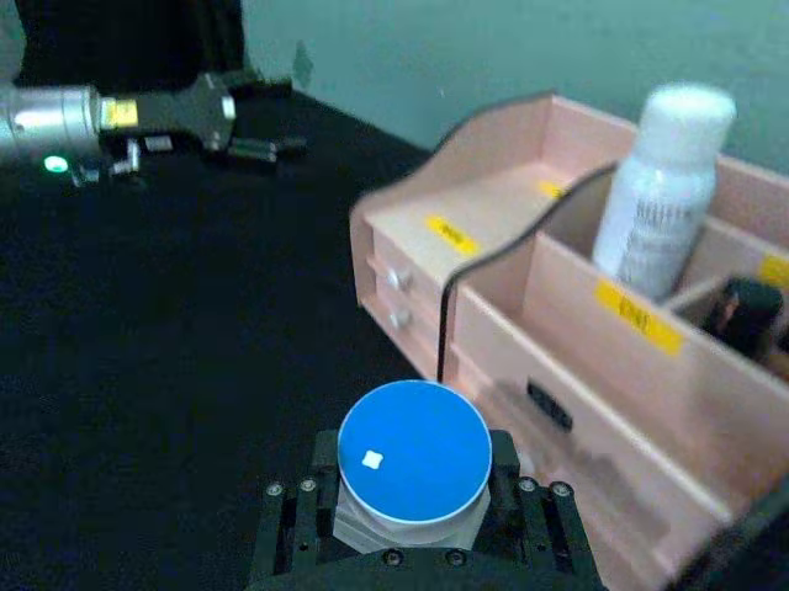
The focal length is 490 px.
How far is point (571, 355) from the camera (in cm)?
29.2
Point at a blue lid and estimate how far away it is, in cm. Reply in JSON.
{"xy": [414, 430], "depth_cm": 14.9}
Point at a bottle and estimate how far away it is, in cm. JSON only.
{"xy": [663, 184], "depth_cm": 21.8}
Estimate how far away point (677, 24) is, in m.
0.36
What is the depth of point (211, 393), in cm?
33.3
